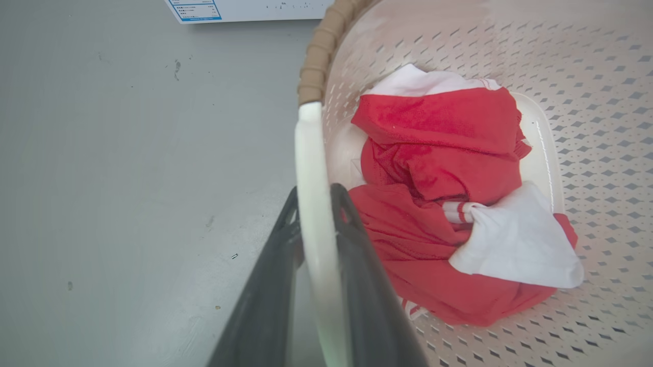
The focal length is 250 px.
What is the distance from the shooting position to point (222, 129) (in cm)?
24.0

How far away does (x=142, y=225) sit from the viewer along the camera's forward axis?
232 mm

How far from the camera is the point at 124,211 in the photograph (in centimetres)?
23.2

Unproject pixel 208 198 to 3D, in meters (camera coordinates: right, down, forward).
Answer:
(-0.110, 0.021, 0.237)

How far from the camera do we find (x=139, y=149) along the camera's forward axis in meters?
0.242

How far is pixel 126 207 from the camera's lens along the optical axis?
23.3 cm

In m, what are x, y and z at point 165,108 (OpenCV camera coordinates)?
(-0.159, -0.067, 0.247)

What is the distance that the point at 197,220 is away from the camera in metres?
0.234

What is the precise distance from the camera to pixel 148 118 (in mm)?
245

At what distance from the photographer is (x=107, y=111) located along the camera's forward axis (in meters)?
0.245

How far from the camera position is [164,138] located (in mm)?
245

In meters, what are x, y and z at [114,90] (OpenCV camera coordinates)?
(-0.214, -0.087, 0.248)
